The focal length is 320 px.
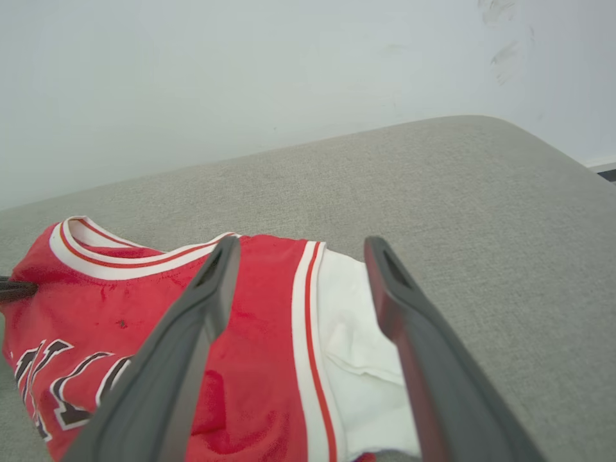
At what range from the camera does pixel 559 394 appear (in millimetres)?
170

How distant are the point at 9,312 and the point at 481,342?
1.125 feet

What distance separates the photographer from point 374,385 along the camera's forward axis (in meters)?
0.180

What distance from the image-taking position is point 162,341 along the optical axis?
0.069 m

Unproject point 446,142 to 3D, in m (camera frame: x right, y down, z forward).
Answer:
(0.167, -0.107, 0.383)

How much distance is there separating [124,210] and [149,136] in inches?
10.55

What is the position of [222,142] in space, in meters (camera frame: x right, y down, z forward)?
(-0.166, -0.171, 0.598)

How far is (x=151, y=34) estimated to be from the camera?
477mm

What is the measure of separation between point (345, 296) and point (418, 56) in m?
0.508

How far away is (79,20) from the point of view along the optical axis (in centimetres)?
45.2

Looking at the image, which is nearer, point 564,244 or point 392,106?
point 564,244

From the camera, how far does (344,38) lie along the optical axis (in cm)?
51.7

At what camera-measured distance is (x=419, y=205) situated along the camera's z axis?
0.296 m

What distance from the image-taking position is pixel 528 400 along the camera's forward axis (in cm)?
17.1

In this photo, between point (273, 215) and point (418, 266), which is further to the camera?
point (273, 215)

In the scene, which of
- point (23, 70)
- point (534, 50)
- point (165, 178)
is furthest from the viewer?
point (534, 50)

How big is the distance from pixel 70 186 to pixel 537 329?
77.2 centimetres

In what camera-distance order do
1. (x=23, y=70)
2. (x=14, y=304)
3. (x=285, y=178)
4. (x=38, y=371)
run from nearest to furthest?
(x=38, y=371) < (x=14, y=304) < (x=285, y=178) < (x=23, y=70)

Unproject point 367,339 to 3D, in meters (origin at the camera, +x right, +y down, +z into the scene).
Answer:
(0.037, 0.067, 0.197)

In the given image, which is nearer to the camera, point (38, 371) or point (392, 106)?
point (38, 371)

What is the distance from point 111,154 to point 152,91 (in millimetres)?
156

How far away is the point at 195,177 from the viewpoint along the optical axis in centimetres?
41.6

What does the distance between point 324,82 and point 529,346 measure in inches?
19.91
